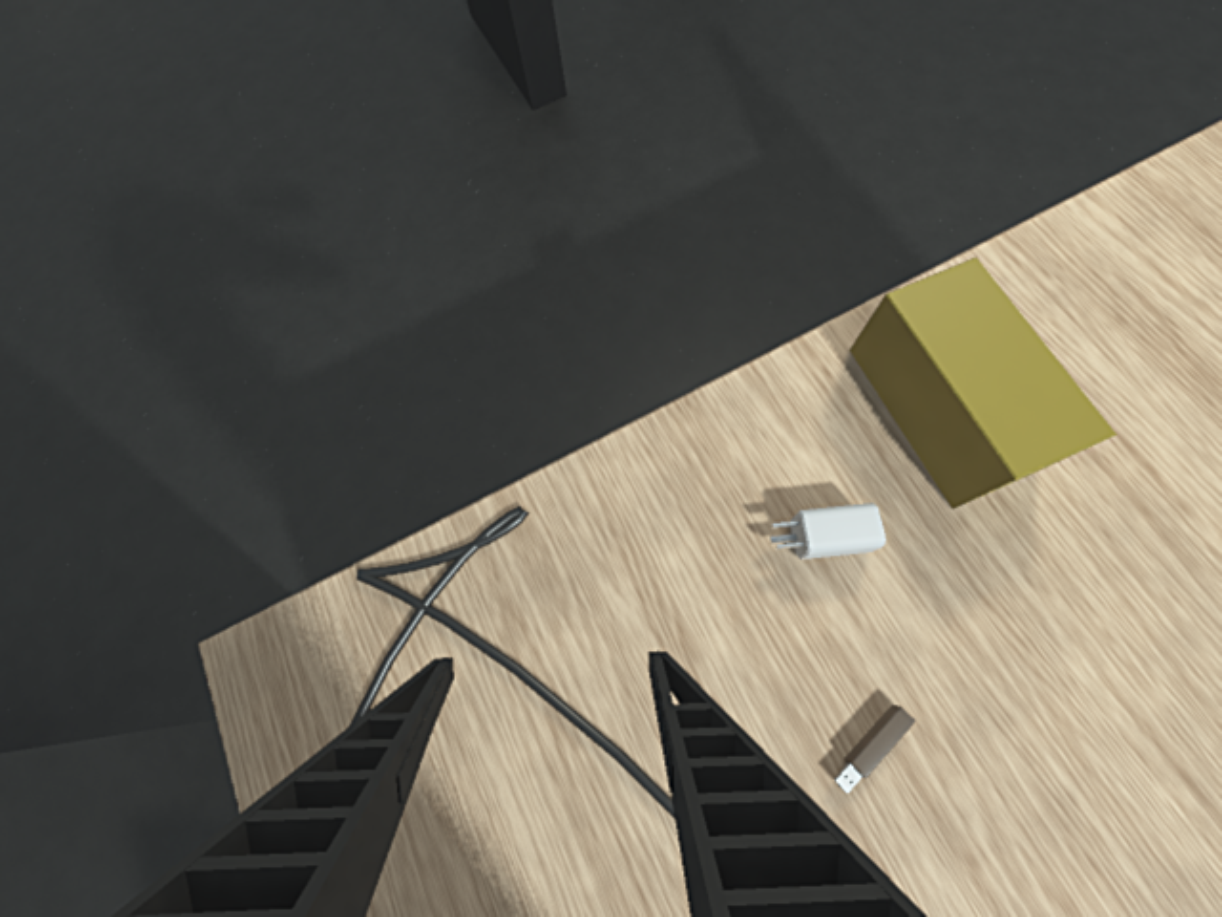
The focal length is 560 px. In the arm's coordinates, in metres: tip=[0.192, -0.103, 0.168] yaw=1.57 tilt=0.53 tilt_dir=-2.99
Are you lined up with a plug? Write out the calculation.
Plug: pixel (833, 532)
Where the gripper would land: (617, 656)
Gap right in the image ≈ 0.129 m
Gap up in the image ≈ 0.064 m
Image right, in the arm's axes = (cos(yaw), sin(yaw)) = (cos(1.57), sin(1.57)) = (0.001, 1.000)
Image up, in the arm's axes = (-sin(yaw), cos(yaw)) = (-1.000, 0.001)
Move = gap right * image right + gap up * image up = 0.129 * (0.001, 1.000) + 0.064 * (-1.000, 0.001) = (-0.064, 0.129) m
Goal = tip + move = (0.192, -0.103) + (-0.064, 0.129) = (0.128, 0.026) m
Length of the move = sqrt((-0.064)^2 + 0.129^2) = 0.144 m
Lined up (within 0.02 m)? 0.144 >= 0.02, so no
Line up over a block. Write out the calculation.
Block: pixel (972, 384)
Where the gripper would land: (617, 656)
Gap right in the image ≈ 0.203 m
Gap up in the image ≈ 0.135 m
Image right, in the arm's axes = (cos(yaw), sin(yaw)) = (cos(1.57), sin(1.57)) = (0.001, 1.000)
Image up, in the arm's axes = (-sin(yaw), cos(yaw)) = (-1.000, 0.001)
Move = gap right * image right + gap up * image up = 0.203 * (0.001, 1.000) + 0.135 * (-1.000, 0.001) = (-0.135, 0.203) m
Goal = tip + move = (0.192, -0.103) + (-0.135, 0.203) = (0.057, 0.100) m
Length of the move = sqrt((-0.135)^2 + 0.203^2) = 0.244 m
Lined up before the move (within 0.02 m)? 0.244 >= 0.02, so no
